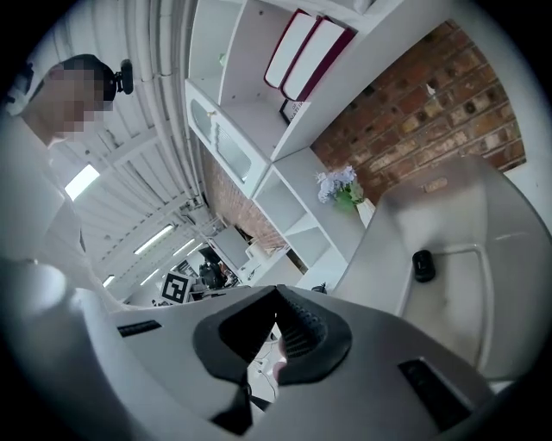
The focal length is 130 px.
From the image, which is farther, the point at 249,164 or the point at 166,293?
the point at 249,164

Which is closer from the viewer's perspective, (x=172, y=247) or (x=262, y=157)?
(x=262, y=157)

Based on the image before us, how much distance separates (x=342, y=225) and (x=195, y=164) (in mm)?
2215

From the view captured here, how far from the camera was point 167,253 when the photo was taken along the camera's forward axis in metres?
3.59

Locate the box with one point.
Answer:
[448,258]

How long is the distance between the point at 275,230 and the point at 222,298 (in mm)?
1364

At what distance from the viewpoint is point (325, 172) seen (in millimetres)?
496

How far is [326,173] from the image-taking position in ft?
1.63

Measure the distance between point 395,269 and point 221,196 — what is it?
238.6 cm

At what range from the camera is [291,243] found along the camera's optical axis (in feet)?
2.18

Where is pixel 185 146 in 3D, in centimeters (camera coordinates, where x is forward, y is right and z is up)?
(136.3, -118.4, 98.9)

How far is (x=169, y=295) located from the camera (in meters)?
0.20

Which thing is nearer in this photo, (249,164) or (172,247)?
(249,164)

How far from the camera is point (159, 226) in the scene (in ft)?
9.42

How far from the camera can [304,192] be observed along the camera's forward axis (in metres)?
0.42

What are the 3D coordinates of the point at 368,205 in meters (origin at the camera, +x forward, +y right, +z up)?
(0.389, 0.313, 0.058)

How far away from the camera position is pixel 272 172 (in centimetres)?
43.1

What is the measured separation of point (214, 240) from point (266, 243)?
1.12 m
